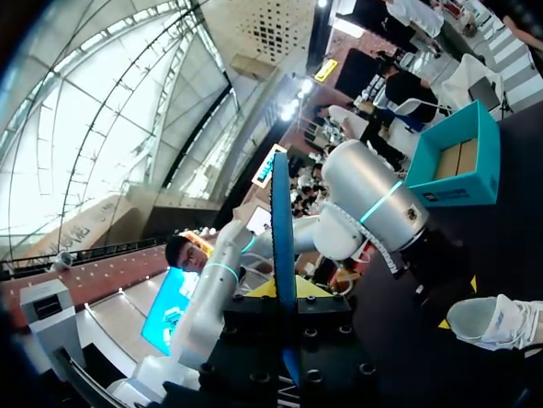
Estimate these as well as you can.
camera to the point at (239, 109) distance pls
1: 6.0 m
2: 10.8 m
Answer:
1: 6.0 m
How far away does the point at (445, 168) sit from the point where this was shot?
1: 0.1 m
2: 0.2 m
3: 0.3 m
4: 0.5 m
Answer:
4: 0.5 m
Which one is more distant from the lens: the point at (152, 227) or the point at (363, 325)?
1: the point at (152, 227)
2: the point at (363, 325)
Answer:
1: the point at (152, 227)
I'm wondering how far the point at (157, 165) is from the point at (363, 325).
1: 5.4 m
2: 10.7 m
Answer:
1: 5.4 m
